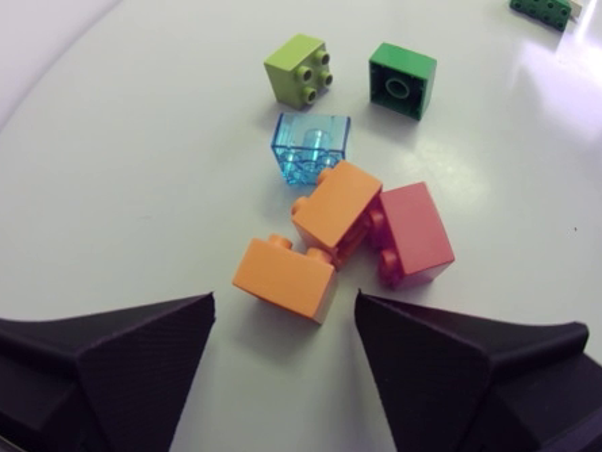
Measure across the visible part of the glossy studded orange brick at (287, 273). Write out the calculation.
Actual size ≈ 2.0 cm
Endpoints: (274, 305), (297, 251)
Apparent size = sqrt((297 - 274)^2 + (305 - 251)^2) = 59 px
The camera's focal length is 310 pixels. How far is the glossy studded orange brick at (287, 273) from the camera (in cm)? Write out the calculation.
Distance = focal length * actual size / apparent size = 310 * 2.0 / 59 = 10.5 cm
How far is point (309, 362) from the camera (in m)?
0.12
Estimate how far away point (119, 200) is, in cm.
17.6
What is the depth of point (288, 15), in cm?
21.5
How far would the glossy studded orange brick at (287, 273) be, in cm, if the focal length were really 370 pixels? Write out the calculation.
Distance = focal length * actual size / apparent size = 370 * 2.0 / 59 = 12.5 cm
